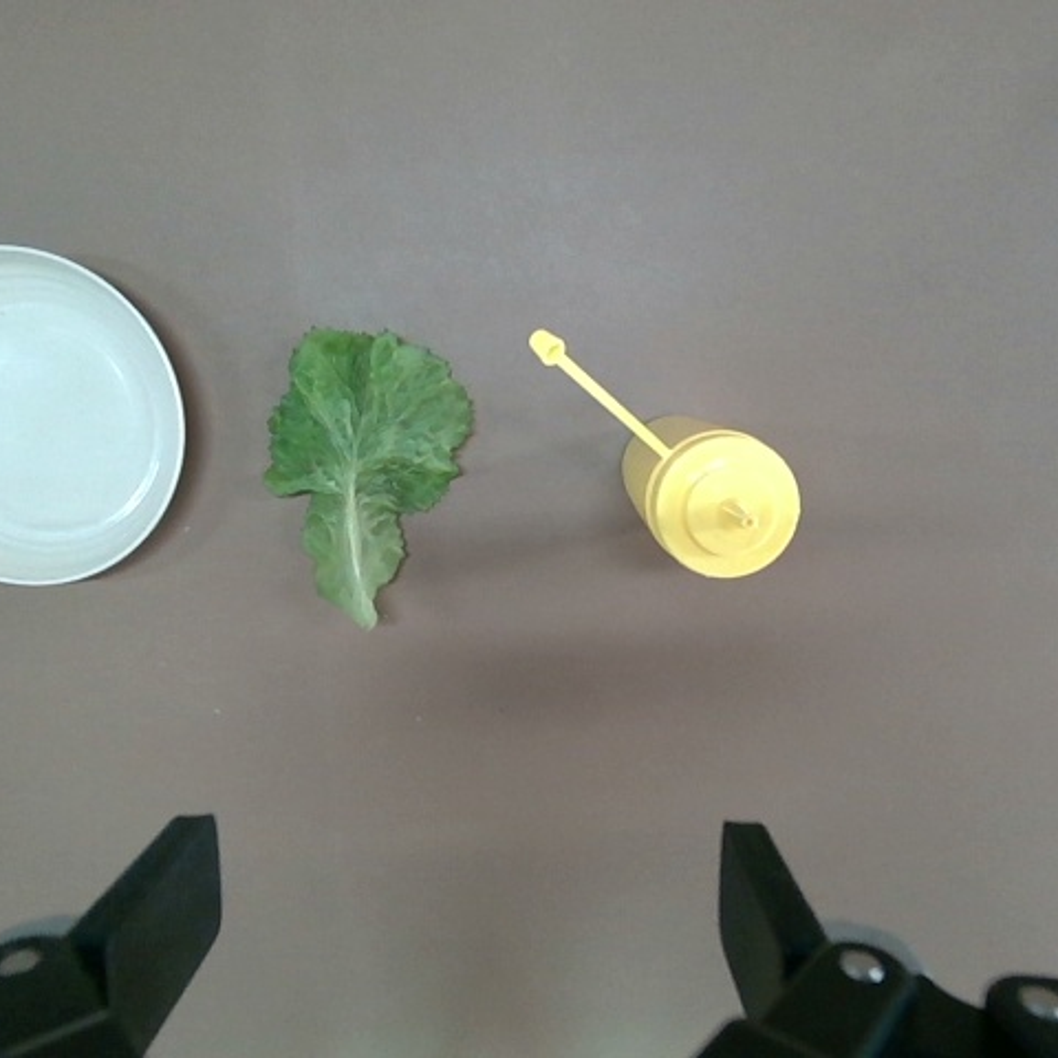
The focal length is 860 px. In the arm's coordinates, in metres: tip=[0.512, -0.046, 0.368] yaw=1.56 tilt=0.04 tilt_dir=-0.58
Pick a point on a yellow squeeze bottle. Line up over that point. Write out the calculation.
Yellow squeeze bottle: at (713, 490)
Spot straight below the gripper: (525, 537)
Gap right in the picture ≈ 0.082 m
Gap up in the picture ≈ 0.047 m
Picture right, in the arm's axes = (cos(yaw), sin(yaw)) = (cos(1.56), sin(1.56)) = (0.011, 1.000)
Picture up, in the arm's axes = (-sin(yaw), cos(yaw)) = (-1.000, 0.011)
Move = gap right · picture right + gap up · picture up = 0.082 · (0.011, 1.000) + 0.047 · (-1.000, 0.011) = (-0.046, 0.083) m
New position = tip + move = (0.512, -0.046) + (-0.046, 0.083) = (0.466, 0.037) m
Length of the move = √((-0.046)² + 0.083²) = 0.095 m
Lined up before the move (within 0.02 m)? 0.095 ≥ 0.02, so no
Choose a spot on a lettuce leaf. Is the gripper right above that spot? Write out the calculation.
Lettuce leaf: at (369, 424)
Spot straight below the gripper: (525, 537)
Gap right in the picture ≈ -0.091 m
Gap up in the picture ≈ 0.071 m
Picture right, in the arm's axes = (cos(yaw), sin(yaw)) = (cos(1.56), sin(1.56)) = (0.011, 1.000)
Picture up, in the arm's axes = (-sin(yaw), cos(yaw)) = (-1.000, 0.011)
Move = gap right · picture right + gap up · picture up = -0.091 · (0.011, 1.000) + 0.071 · (-1.000, 0.011) = (-0.072, -0.090) m
New position = tip + move = (0.512, -0.046) + (-0.072, -0.090) = (0.440, -0.136) m
Length of the move = √((-0.072)² + (-0.090)²) = 0.115 m
Lined up (within 0.02 m)? 0.115 ≥ 0.02, so no
